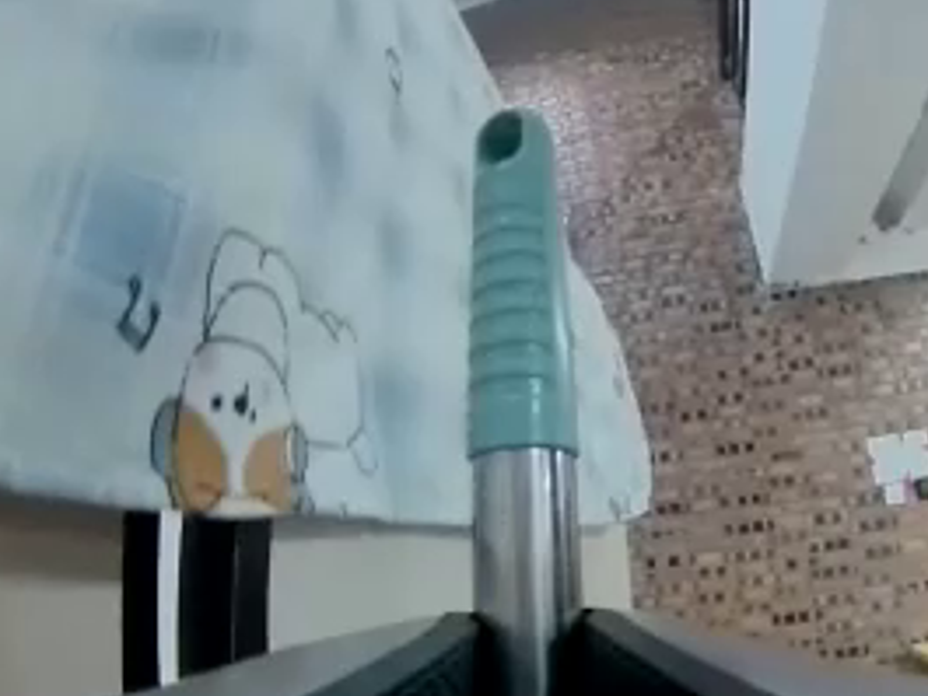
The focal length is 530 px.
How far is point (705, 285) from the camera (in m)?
2.650
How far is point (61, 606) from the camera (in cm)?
10.5
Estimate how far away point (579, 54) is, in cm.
339.4
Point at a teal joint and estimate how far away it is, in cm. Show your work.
Pixel: (516, 299)
Opposite edges: (471, 283), (565, 283)
Size in the image = 565 - 471 = 94 px
True size: about 2.1 cm
Distance = focal length * true size / size in the image = 530 * 2.1 / 94 = 11.8 cm
